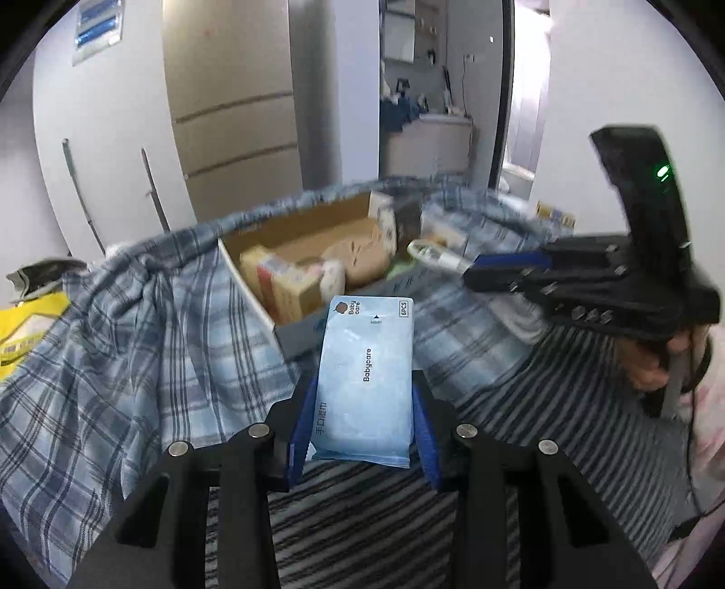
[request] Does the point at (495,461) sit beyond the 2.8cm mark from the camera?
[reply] yes
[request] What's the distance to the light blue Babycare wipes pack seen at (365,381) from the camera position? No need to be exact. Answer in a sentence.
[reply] The distance between the lens and the light blue Babycare wipes pack seen at (365,381) is 11cm.
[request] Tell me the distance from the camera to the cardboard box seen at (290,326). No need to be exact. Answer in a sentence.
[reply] In this image, the depth of the cardboard box seen at (290,326) is roughly 20cm.
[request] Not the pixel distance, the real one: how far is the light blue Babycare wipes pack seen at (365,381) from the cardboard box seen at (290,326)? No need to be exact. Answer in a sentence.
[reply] A straight line from the light blue Babycare wipes pack seen at (365,381) to the cardboard box seen at (290,326) would be 11cm long.
